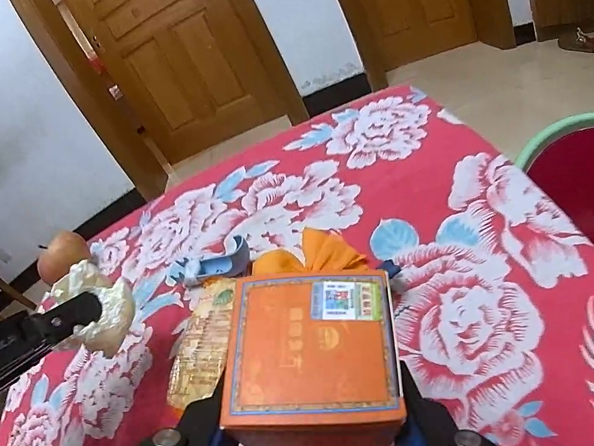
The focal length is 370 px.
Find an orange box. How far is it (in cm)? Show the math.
Location: (311, 383)
Edge pixels: (226, 367), (397, 361)
Span in pixels = √((397 - 226)² + (367 - 361)²) = 171 px
Physical span ≈ 4.1 cm
Distance from the camera = focal length · physical span / span in pixels = 370 · 4.1 / 171 = 8.9 cm
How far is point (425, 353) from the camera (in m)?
0.176
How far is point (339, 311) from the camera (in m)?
0.094
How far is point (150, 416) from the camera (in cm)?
21.4
